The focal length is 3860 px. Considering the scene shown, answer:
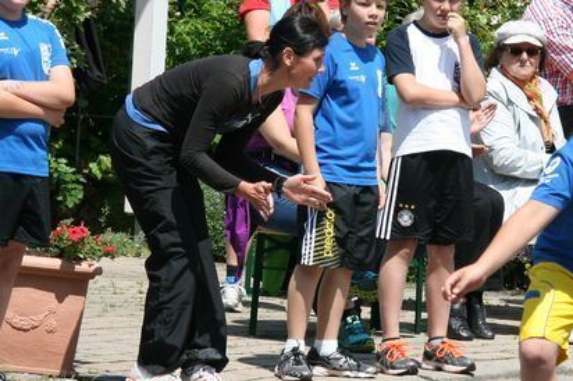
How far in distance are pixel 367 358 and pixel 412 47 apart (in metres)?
1.91

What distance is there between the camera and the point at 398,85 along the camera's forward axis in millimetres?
18945

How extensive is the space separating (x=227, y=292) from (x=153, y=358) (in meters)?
6.55

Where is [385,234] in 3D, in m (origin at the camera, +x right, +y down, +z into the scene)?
(0.49, 0.22, 19.01)

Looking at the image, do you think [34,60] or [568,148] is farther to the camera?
[34,60]

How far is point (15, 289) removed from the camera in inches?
704

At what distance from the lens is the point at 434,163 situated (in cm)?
1919

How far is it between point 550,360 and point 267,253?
35.6ft

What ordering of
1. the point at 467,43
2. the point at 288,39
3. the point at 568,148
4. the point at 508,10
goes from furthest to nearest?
the point at 508,10, the point at 467,43, the point at 288,39, the point at 568,148

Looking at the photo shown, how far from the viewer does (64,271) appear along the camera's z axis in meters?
17.7

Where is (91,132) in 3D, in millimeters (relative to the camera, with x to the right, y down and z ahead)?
(-1548, -457, 30625)

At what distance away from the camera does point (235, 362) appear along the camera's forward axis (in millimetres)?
19659

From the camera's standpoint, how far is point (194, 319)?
56.3 ft

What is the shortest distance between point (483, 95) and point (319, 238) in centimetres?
163

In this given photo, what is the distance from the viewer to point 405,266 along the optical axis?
19.3m

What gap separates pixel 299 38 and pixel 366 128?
288cm

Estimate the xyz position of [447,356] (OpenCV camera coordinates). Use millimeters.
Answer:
(800, 828, 19188)

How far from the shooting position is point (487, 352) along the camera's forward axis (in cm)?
2090

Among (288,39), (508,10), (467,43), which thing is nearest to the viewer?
(288,39)

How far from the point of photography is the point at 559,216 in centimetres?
1298

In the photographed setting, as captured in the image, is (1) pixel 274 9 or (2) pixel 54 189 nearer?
(1) pixel 274 9

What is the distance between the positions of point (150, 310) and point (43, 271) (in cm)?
77

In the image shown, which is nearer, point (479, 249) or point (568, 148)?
point (568, 148)
